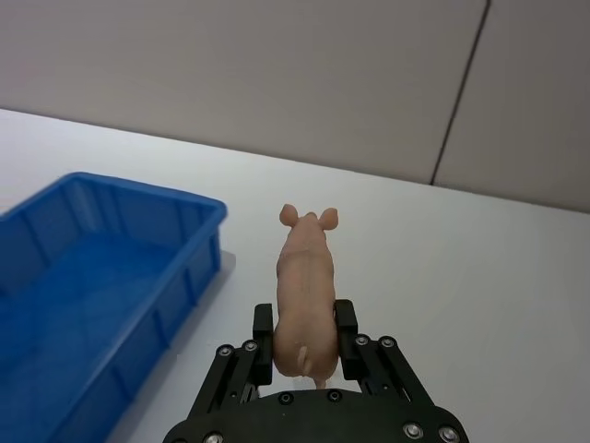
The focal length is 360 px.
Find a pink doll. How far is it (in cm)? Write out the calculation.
Position in the image: (304, 271)
Edge pixels: (277, 296), (335, 296)
Size in the image = 335 - 277 = 58 px
True size: about 2.7 cm
Distance from the camera = focal length * true size / size in the image = 360 * 2.7 / 58 = 16.8 cm
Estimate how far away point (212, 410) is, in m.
0.120
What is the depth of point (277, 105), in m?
0.525
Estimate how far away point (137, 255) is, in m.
0.376
